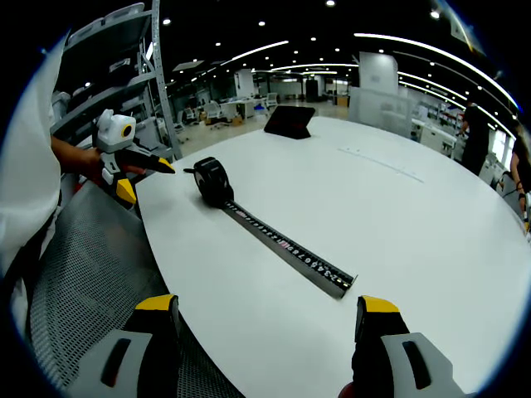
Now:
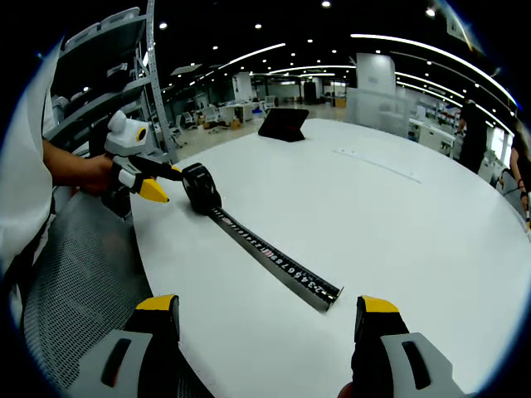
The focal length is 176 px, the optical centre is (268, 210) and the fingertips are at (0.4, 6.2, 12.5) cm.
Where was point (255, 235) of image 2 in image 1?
[270, 227]
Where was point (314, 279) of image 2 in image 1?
[330, 269]
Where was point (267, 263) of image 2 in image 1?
[283, 253]
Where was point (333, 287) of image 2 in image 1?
[347, 275]
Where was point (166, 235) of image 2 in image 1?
[177, 227]
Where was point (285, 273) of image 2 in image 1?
[302, 262]
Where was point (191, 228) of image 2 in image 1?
[203, 220]
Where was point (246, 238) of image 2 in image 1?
[261, 230]
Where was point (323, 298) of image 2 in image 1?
[339, 286]
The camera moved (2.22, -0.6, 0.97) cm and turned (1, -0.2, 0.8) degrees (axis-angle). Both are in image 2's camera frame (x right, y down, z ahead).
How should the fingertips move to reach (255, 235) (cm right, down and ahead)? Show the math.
Same point in image 1: (270, 227)
Lens distortion: small
Corrected for the turn = (270, 227) rotated by (-1, 0.2, -0.8) degrees = (271, 230)
Shift in x = 271 - 255 = 16 px
Pixels from centre = 271 - 268 = 3 px
Depth = (focal length * move right - pixels from centre * move ahead) / shift = (176 * 2.22 - 3 * 0.97) / 16 = (390.72 - 2.91) / 16 = 387.81 / 16 = 24.2 cm
Right of the camera = (x - centre x) * depth / focal length = (255 - 268) * 24.2 / 176 = -1.8 cm
Down from the camera = (y - centre y) * depth / focal length = (235 - 210) * 24.2 / 176 = 3.4 cm
Offset = (right, down, depth) - fingertips = (-1.8, 3.4, 24.2) - (0.4, 6.2, 12.5) = (-2.2, -2.8, 11.7) cm
Is that point where the fingertips would close? no
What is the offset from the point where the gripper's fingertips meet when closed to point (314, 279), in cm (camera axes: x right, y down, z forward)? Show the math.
Same point in image 1: (330, 269)
Lens distortion: too large to triangulate
Depth by eye ≈ 17.8 cm
Right of the camera ≈ 5.1 cm
Down from the camera ≈ 7.6 cm
Offset = (right, down, depth) - fingertips = (5.1, 7.6, 17.8) - (0.4, 6.2, 12.5) = (4.7, 1.4, 5.3) cm
Is that point where the fingertips would close? no
